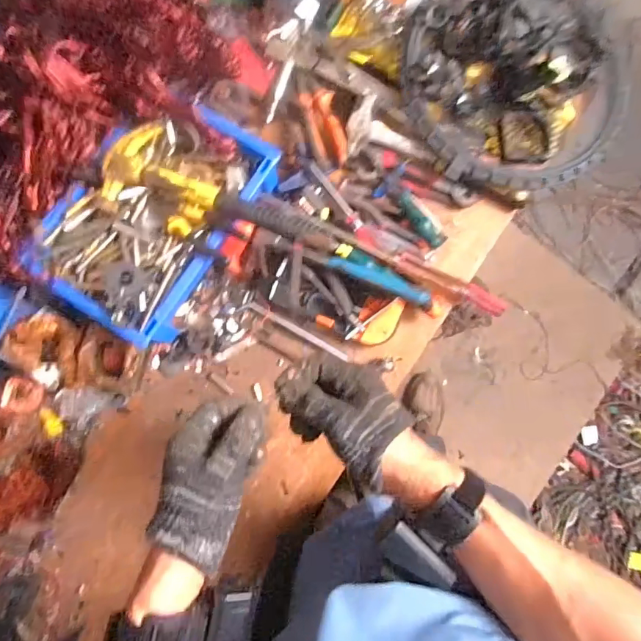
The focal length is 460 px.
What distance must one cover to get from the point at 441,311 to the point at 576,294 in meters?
1.02

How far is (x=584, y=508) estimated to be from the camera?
4.611ft

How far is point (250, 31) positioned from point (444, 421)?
115.8 centimetres

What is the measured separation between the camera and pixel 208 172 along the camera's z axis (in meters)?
0.62

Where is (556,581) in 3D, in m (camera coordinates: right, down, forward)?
(0.177, 0.195, 0.346)

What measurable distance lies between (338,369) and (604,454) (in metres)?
1.36

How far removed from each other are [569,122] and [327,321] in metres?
0.49

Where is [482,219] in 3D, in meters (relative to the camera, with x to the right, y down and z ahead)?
(0.257, -0.161, 0.714)

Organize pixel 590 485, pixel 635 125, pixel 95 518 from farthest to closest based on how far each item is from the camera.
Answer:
pixel 635 125 > pixel 590 485 > pixel 95 518

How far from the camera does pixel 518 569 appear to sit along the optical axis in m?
0.36

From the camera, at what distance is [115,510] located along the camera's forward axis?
675mm

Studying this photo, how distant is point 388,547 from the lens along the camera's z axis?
1.310ft

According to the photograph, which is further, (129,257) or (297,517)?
(297,517)

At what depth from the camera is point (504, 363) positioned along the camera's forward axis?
1464mm

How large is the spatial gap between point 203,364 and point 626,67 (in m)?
1.86

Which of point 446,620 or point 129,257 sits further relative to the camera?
point 129,257

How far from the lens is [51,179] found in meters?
0.61

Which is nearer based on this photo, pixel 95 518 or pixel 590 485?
pixel 95 518

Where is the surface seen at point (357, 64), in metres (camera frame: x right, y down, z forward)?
(0.058, -0.402, 0.701)

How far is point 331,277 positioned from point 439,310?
16.4 centimetres

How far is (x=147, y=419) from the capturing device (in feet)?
2.23

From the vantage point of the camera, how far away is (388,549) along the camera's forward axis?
40.0 centimetres

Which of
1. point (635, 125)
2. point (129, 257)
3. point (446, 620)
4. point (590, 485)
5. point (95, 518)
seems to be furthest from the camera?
point (635, 125)
